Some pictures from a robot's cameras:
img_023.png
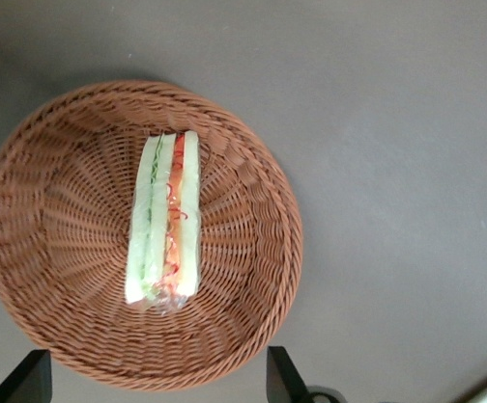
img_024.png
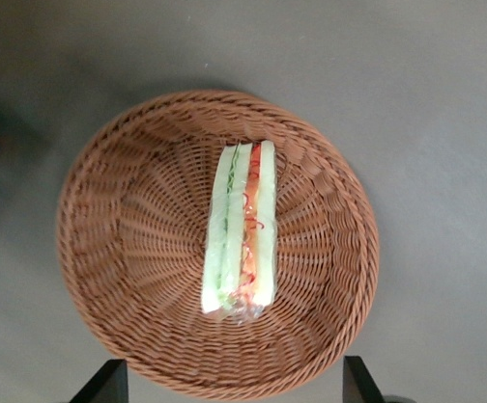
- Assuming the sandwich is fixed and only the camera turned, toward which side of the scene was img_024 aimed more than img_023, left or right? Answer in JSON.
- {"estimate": "left"}
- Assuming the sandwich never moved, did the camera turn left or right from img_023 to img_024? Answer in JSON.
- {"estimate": "left"}
